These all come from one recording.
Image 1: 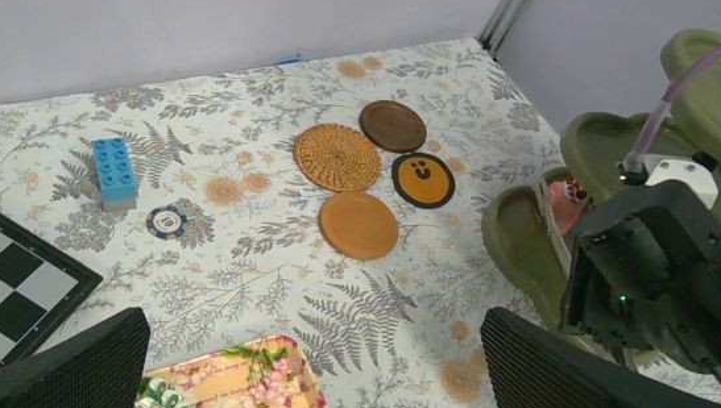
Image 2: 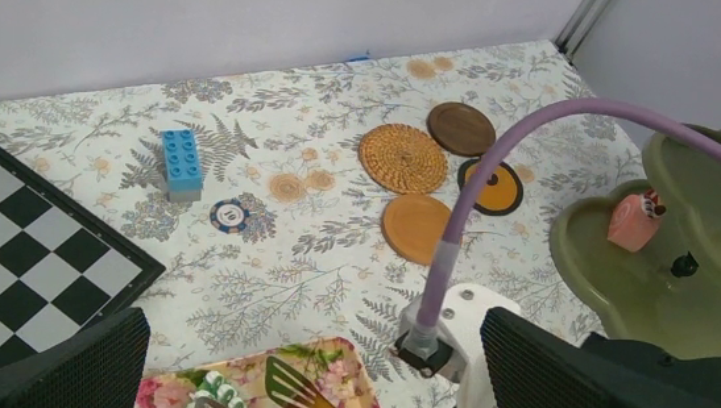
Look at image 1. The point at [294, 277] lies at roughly 570 millimeters from the camera.
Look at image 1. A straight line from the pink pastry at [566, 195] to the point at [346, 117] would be 285 millimeters long.
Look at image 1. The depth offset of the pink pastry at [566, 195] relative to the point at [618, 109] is -158 millimeters.
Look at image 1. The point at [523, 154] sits 797 millimeters from the camera.
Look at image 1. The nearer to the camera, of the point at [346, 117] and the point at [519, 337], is the point at [519, 337].
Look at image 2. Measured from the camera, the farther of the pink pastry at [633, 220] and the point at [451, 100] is the point at [451, 100].
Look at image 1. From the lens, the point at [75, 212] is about 541 millimeters away.
